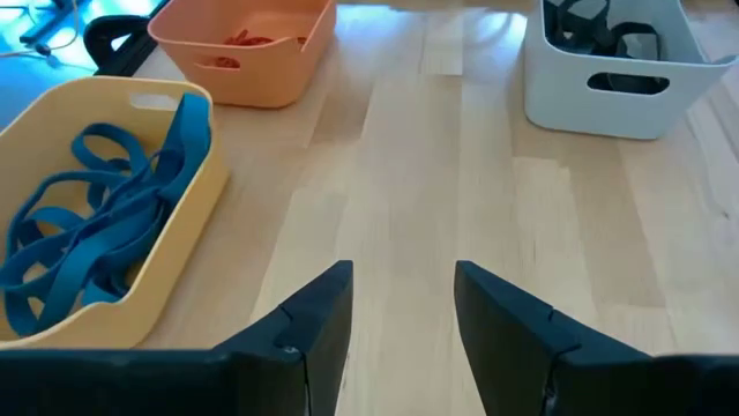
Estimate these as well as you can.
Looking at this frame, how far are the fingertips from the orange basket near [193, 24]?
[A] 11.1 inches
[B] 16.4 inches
B

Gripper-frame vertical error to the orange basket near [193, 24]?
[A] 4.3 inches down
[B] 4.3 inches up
B

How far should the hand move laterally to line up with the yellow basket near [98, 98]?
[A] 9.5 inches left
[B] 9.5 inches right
A

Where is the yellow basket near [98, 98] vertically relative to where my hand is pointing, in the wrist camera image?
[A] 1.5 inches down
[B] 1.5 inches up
B

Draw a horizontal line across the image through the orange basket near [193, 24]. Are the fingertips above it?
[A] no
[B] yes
A

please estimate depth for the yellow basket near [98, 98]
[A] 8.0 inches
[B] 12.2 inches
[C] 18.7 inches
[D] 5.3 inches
B

